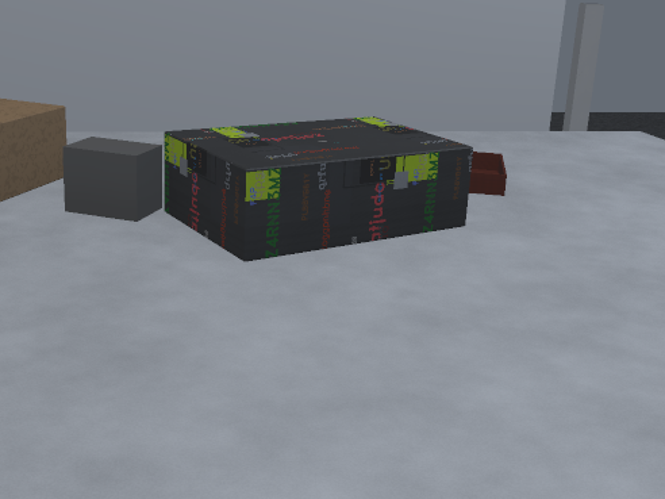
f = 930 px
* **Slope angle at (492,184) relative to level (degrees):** 90 deg
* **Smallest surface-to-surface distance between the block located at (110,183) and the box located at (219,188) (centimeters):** 0.6 cm
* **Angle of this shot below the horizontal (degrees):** 19 deg
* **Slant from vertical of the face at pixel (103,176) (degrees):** 0 deg
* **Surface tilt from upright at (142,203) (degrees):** 0 deg
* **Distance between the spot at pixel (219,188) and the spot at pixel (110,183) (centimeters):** 9.1 cm
